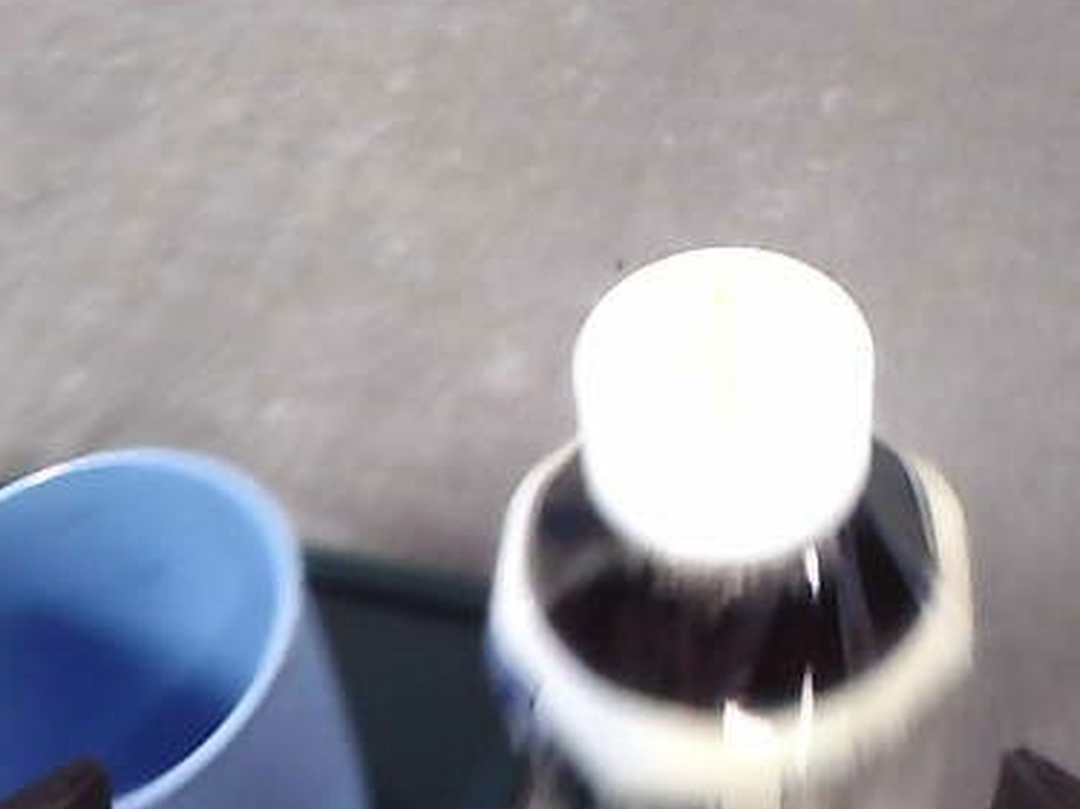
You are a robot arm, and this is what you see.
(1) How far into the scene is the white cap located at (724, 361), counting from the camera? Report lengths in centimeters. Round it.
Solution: About 14 cm from the camera.
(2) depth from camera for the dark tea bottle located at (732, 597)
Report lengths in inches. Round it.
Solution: It's about 6 in away.
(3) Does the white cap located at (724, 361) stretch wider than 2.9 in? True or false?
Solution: false
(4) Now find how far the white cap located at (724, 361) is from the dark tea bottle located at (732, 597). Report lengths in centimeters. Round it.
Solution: Best guess: 3 cm.
